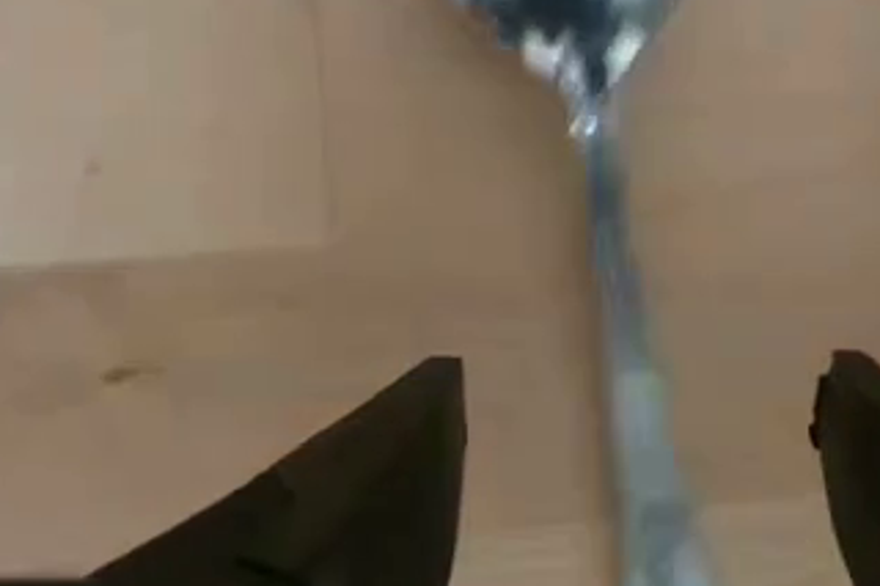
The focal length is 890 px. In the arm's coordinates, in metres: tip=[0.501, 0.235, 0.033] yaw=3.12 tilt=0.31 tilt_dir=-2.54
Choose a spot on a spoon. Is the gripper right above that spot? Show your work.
Spoon: at (617, 284)
Spot straight below the gripper: (566, 337)
Gap right in the picture ≈ 0.008 m
Gap up in the picture ≈ 0.007 m
Picture right, in the arm's axes = (cos(yaw), sin(yaw)) = (cos(3.12), sin(3.12)) = (-1.000, 0.022)
Picture up, in the arm's axes = (-sin(yaw), cos(yaw)) = (-0.022, -1.000)
Move = gap right × picture right + gap up × picture up = 0.008 × (-1.000, 0.022) + 0.007 × (-0.022, -1.000) = (-0.008, -0.007) m
Target = tip + move = (0.501, 0.235) + (-0.008, -0.007) = (0.493, 0.228) m
Length of the move = √((-0.008)² + (-0.007)²) = 0.011 m
Lined up (within 0.02 m)? 0.011 < 0.02, so yes
